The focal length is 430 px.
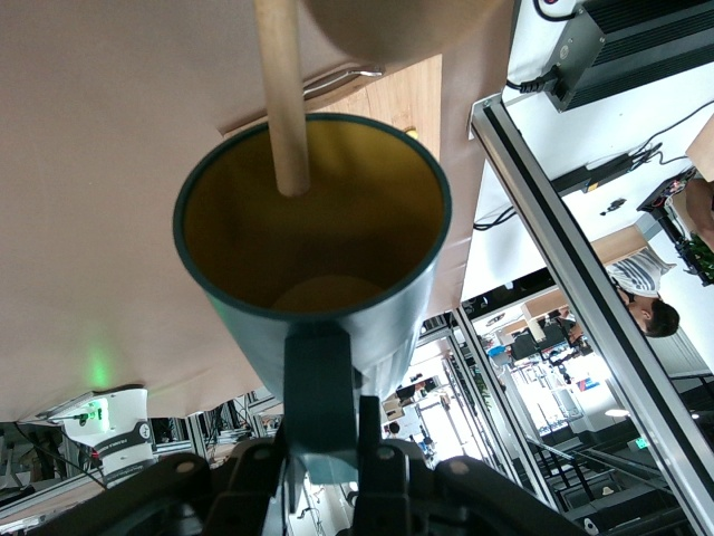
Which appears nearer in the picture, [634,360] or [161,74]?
[161,74]

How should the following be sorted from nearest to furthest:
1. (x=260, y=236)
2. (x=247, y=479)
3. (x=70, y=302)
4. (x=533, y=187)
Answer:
(x=247, y=479) < (x=260, y=236) < (x=533, y=187) < (x=70, y=302)

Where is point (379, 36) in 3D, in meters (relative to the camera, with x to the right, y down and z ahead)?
(0.018, -0.223, 0.405)

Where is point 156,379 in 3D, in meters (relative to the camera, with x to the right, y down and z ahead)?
(-0.537, 0.280, 1.133)

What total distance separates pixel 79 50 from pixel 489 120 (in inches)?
17.53

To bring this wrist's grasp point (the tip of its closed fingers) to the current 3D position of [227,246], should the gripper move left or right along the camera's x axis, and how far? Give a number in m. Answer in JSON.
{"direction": "left", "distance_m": 0.037}

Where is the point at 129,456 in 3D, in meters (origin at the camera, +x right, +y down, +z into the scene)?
(-0.560, 0.445, 1.042)

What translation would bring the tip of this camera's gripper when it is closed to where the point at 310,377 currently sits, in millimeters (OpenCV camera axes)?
(-2, -35, -54)

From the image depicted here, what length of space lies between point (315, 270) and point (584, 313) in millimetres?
381

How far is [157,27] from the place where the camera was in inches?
12.76

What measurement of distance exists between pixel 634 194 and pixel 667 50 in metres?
0.833

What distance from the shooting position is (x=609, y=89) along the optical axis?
0.553 meters

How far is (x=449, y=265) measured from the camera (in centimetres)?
117.2

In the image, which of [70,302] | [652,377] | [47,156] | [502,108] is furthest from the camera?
[70,302]

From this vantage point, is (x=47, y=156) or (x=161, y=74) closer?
(x=161, y=74)

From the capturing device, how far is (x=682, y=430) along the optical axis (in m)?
0.419

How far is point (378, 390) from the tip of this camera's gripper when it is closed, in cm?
2.7

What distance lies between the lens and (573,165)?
88.6 centimetres

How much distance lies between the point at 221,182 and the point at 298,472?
0.095 m

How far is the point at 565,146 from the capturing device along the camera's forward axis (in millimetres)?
793

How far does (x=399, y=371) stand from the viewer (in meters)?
0.159

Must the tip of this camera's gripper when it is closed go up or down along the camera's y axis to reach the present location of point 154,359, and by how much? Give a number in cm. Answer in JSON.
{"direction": "down", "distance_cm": 13.5}

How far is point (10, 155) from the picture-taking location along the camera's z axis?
37.6 centimetres

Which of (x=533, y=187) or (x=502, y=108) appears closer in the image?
(x=533, y=187)

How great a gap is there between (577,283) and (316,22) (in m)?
0.375

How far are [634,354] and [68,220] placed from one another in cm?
62.6

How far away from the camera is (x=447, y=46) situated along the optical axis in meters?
0.448
